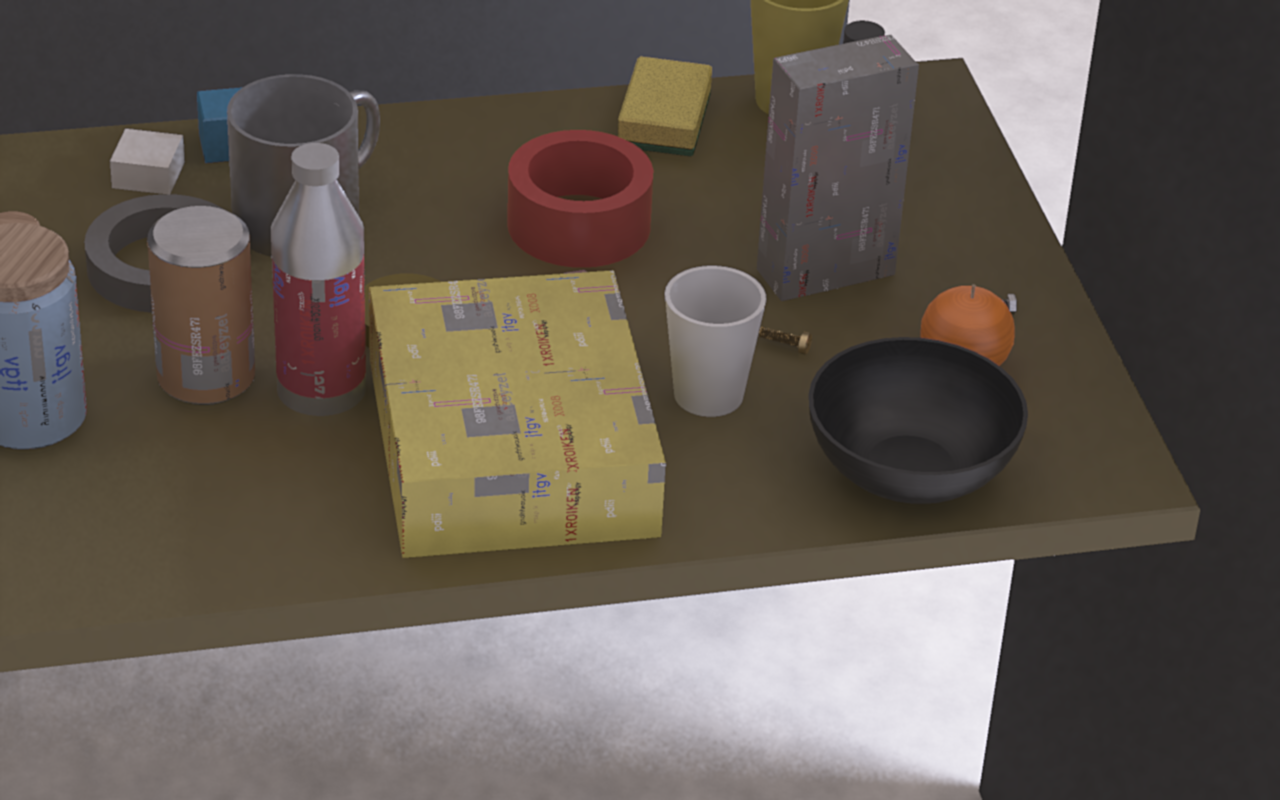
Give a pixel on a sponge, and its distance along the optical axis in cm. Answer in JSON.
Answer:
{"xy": [665, 105], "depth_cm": 239.0}

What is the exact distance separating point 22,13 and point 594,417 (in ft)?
2.933

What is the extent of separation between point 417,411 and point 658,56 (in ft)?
2.953

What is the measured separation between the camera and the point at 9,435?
2.075 metres

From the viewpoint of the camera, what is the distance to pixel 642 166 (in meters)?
2.288

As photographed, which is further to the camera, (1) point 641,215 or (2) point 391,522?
(1) point 641,215

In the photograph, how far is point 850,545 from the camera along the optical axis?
2.050m

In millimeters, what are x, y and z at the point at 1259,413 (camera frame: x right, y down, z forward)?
(442, 10, 2271)

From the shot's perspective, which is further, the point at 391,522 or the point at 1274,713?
the point at 1274,713

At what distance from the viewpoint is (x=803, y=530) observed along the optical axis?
2.058 metres

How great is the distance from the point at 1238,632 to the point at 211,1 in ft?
3.383

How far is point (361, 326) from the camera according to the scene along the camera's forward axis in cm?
210.7

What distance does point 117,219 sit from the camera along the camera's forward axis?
2.252 m

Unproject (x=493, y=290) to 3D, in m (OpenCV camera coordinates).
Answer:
(-0.098, -0.074, 2.139)

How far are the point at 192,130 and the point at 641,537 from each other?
560 millimetres

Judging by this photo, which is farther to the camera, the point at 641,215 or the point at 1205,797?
the point at 1205,797

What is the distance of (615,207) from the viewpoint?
2.247 m

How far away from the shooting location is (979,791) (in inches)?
120.87

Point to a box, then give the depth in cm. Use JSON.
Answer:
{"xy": [513, 414], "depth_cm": 203.7}
